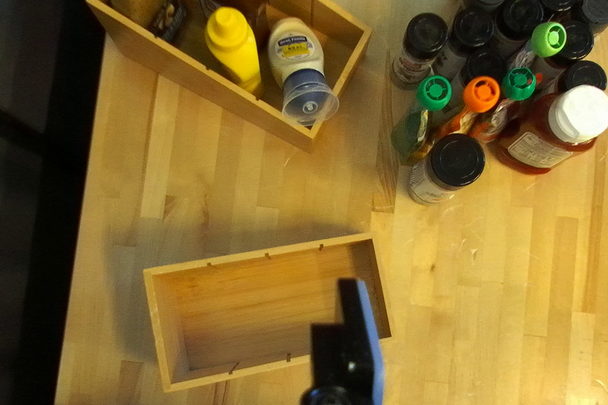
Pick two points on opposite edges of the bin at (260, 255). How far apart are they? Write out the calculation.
Actual span ≈ 26.3 cm
Edges: (152, 331), (382, 292)
Span in the image = √((382 − 152)² + (331 − 292)²) = 233 px
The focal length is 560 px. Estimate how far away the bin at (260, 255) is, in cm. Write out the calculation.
Distance from the camera = focal length × actual span / span in the image = 560 × 26.3 / 233 = 63.2 cm
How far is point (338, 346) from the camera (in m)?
0.13
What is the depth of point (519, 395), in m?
0.67
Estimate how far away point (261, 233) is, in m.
0.69
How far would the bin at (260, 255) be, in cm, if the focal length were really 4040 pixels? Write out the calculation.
Distance from the camera = focal length × actual span / span in the image = 4040 × 26.3 / 233 = 456.0 cm
